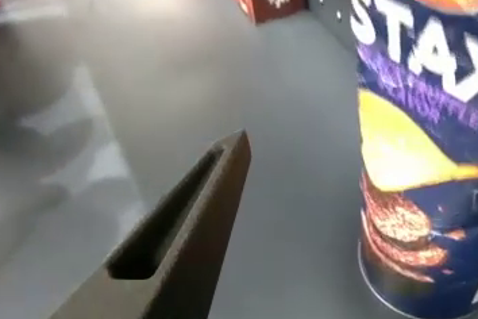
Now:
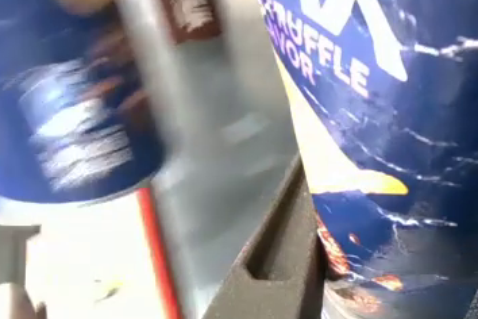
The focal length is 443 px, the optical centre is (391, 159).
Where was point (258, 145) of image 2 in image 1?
out of view
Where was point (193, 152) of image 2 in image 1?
out of view
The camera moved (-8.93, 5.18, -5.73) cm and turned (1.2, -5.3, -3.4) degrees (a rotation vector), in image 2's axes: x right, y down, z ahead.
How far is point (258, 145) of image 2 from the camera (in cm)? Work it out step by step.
In image 1: out of view, so can't triangulate
Estimated depth ≈ 27.5 cm
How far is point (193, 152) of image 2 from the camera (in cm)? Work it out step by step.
In image 1: out of view, so can't triangulate
Estimated depth ≈ 27.2 cm
